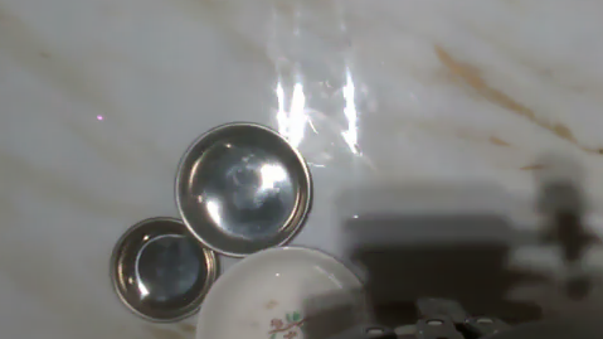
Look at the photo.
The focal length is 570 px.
How far into the scene is pixel x=358, y=149, counting from the camera? A rough figure will do.
About 34 cm from the camera.

what is distance of pixel x=506, y=216 to the camera
A rough figure will do.
Close to 33 cm.

What distance is pixel x=540, y=233 from the camera at? A rough figure will do.
About 33 cm from the camera.

depth of pixel x=160, y=208
A rough figure will do.
Roughly 34 cm.

What distance is pixel x=575, y=22 from the camera at? A rough figure will do.
Roughly 32 cm.

Pixel x=421, y=125: more than 80 cm from the lens or not? (Y/N)
N

